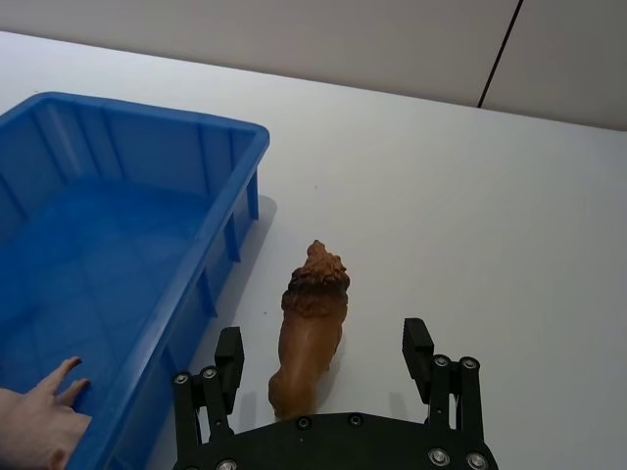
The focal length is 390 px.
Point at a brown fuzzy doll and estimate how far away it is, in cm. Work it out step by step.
Location: (311, 328)
Opposite edges: (281, 327), (340, 336)
Size in the image = sqrt((340 - 281)^2 + (336 - 327)^2) = 60 px
Physical size: about 3.0 cm
Depth = focal length * physical size / size in the image = 390 * 3.0 / 60 = 19.5 cm
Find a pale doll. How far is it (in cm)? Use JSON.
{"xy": [34, 417], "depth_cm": 16.5}
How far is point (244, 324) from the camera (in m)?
0.245
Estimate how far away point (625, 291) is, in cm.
29.4
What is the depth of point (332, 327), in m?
0.191
